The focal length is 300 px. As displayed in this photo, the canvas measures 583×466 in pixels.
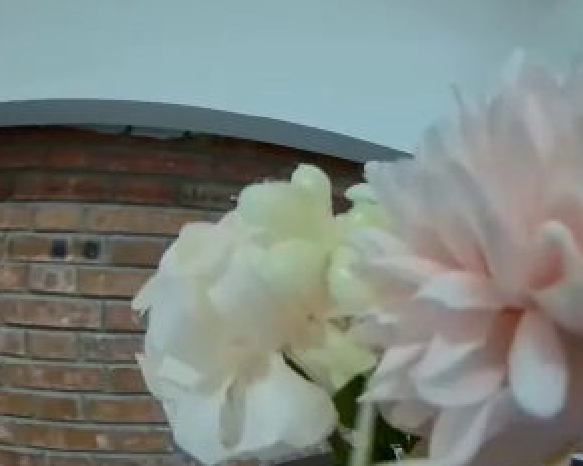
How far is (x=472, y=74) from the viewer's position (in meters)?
0.656

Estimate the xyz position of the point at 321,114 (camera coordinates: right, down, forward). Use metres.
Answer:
(0.045, -0.217, 0.563)

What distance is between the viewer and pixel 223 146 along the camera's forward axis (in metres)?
0.666

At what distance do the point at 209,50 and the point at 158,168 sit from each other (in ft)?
0.771

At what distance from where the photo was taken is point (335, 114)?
1.861 ft

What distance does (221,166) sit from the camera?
658 mm

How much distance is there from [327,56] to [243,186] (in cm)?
30.1

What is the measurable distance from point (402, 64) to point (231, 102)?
0.369 m

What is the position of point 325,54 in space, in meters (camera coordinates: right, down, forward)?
(0.044, -0.353, 0.589)

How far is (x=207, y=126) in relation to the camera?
1.948ft

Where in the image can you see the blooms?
[548,281]

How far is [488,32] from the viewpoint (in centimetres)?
70.3

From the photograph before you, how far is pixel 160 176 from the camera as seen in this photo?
0.638 metres

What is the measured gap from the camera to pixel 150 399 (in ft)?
1.809
